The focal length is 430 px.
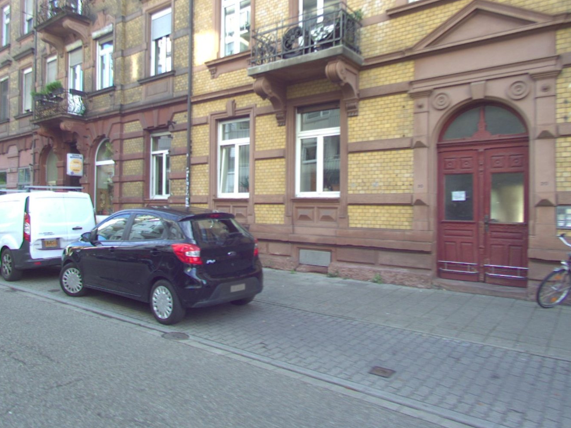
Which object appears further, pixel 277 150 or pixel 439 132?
pixel 277 150

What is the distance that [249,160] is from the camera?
11.6 m

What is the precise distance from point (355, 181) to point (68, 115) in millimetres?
10338

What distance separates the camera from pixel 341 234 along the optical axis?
9321 mm

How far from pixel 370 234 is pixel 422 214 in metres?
1.08

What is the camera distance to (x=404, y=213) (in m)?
8.63

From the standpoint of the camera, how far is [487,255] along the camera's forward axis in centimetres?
812

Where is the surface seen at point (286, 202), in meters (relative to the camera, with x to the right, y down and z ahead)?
(0.00, -0.26, 10.06)

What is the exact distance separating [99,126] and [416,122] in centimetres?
1058

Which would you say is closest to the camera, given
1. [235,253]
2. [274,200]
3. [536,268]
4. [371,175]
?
[235,253]

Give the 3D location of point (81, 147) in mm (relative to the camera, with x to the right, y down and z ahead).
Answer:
(-7250, -2295, 14558)

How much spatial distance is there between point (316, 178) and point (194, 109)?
401 cm

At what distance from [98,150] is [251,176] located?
7268 millimetres

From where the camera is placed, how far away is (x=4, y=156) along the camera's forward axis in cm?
1891

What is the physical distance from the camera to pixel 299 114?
33.4 ft

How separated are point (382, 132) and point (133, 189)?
8251mm

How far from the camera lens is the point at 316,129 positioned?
1107cm

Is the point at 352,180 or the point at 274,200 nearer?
the point at 352,180

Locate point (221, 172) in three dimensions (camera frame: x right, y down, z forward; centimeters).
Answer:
(-175, -109, 1156)

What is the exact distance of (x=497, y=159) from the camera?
8003 mm

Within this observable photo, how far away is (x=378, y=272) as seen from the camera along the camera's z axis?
8.76 m

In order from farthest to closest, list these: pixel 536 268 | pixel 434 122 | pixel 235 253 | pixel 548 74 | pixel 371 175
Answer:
pixel 371 175
pixel 434 122
pixel 536 268
pixel 548 74
pixel 235 253

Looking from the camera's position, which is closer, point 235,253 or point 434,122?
point 235,253
